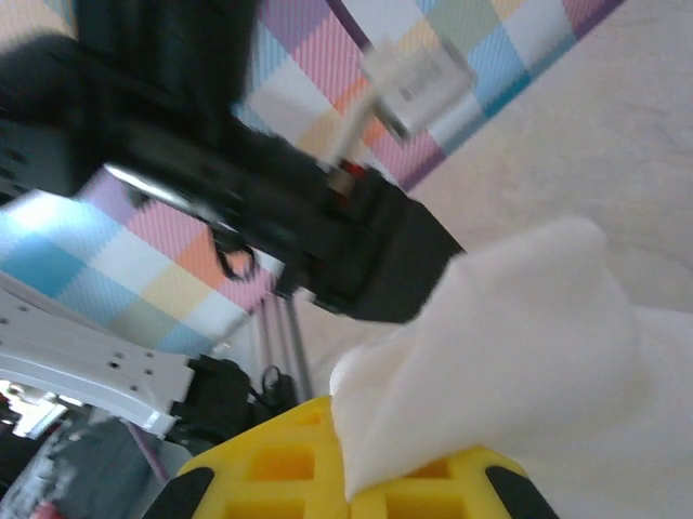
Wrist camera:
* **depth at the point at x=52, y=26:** 46.7 cm
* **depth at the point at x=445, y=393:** 7.2 cm
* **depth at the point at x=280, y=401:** 50.4 cm
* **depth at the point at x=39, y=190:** 19.2 cm
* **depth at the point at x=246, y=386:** 42.6 cm
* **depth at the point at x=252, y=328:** 69.9 cm
